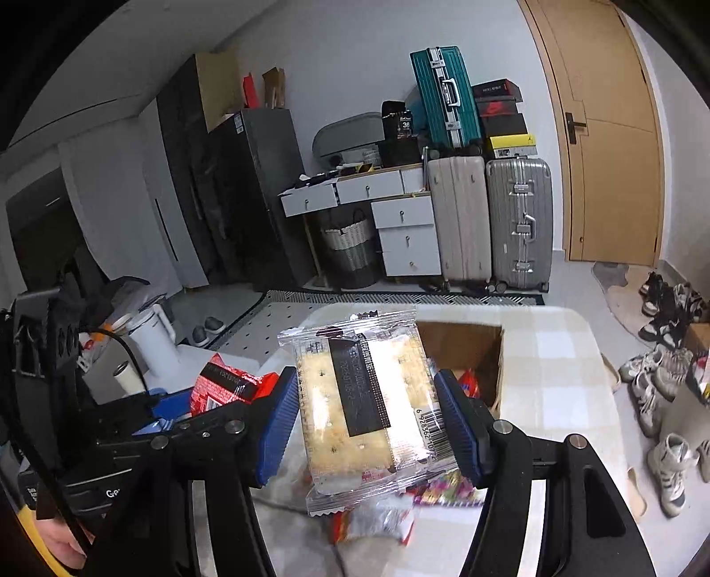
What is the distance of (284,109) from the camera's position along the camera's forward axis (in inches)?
66.39

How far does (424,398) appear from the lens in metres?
0.093

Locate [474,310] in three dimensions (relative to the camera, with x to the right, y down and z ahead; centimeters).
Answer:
(23.7, 0.6, 58.1)

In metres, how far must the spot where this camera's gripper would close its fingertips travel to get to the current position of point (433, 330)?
0.302

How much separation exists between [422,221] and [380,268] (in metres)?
0.540

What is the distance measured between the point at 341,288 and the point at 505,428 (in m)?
1.979

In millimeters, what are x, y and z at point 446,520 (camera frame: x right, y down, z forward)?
(89, 242, 232)

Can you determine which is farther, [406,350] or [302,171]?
[302,171]

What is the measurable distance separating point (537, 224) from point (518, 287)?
0.443 m

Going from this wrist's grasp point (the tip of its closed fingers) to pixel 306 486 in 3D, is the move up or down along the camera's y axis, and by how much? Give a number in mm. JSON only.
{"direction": "down", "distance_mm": 205}

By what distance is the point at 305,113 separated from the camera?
5.784 feet

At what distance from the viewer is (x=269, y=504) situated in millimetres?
282

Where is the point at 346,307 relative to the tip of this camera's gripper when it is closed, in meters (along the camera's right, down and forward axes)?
(-0.057, -0.037, 0.566)

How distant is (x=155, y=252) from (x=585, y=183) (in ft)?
13.993

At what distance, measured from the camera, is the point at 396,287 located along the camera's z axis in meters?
1.938

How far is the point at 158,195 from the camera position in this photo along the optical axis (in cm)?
221.5

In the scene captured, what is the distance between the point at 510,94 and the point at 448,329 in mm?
1674

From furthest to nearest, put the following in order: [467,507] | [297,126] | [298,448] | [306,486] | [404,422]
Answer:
[297,126], [298,448], [306,486], [467,507], [404,422]

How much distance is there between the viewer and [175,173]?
199.8cm

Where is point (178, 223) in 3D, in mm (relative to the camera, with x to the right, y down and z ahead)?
(-2056, -915, 2327)

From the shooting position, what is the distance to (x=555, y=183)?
5.011ft

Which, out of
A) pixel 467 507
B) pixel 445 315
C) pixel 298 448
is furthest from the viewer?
pixel 445 315

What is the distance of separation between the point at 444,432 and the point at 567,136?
2.272 metres

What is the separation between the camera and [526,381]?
379 mm

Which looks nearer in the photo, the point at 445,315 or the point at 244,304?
the point at 445,315

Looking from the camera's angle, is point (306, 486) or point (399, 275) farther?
point (399, 275)

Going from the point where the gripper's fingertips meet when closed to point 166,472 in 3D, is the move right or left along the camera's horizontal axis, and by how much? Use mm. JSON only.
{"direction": "left", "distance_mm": 49}
